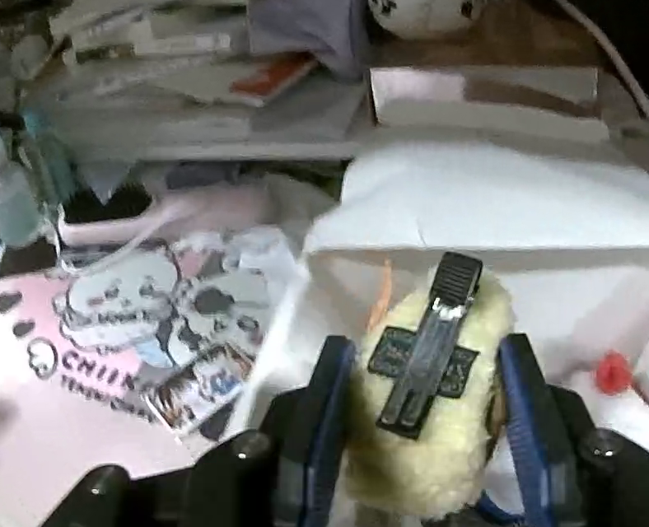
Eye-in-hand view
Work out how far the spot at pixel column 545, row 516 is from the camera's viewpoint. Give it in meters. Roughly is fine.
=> 0.06 m.
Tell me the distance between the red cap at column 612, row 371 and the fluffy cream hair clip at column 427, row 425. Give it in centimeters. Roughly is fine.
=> roughly 11 cm
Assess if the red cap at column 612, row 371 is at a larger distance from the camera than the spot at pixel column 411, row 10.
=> no
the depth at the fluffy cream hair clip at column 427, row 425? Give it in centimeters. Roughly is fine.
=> The camera is 10 cm from the fluffy cream hair clip at column 427, row 425.
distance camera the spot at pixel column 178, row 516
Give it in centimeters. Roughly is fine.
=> 7 cm from the camera.
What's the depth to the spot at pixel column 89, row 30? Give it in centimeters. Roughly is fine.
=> It's 40 cm away.
